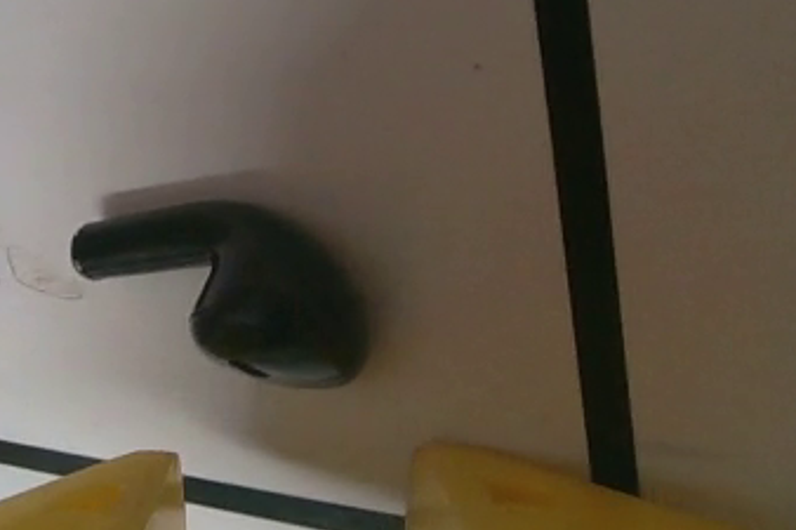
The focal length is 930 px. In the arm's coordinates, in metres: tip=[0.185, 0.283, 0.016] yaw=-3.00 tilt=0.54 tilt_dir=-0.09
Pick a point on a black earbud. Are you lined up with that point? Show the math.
Black earbud: at (255, 286)
Where the gripper would land: (323, 469)
Error right in the picture ≈ -0.003 m
Error up in the picture ≈ 0.025 m
Picture right, in the arm's axes = (cos(yaw), sin(yaw)) = (cos(-3.00), sin(-3.00)) = (-0.990, -0.141)
Picture up, in the arm's axes = (-sin(yaw), cos(yaw)) = (0.141, -0.990)
Move = error right × picture right + error up × picture up = -0.003 × (-0.990, -0.141) + 0.025 × (0.141, -0.990) = (0.006, -0.024) m
Goal = tip + move = (0.185, 0.283) + (0.006, -0.024) = (0.191, 0.259) m
Distance to move = √(0.006² + (-0.024)²) = 0.025 m
Lined up (within 0.02 m)? 0.025 ≥ 0.02, so no
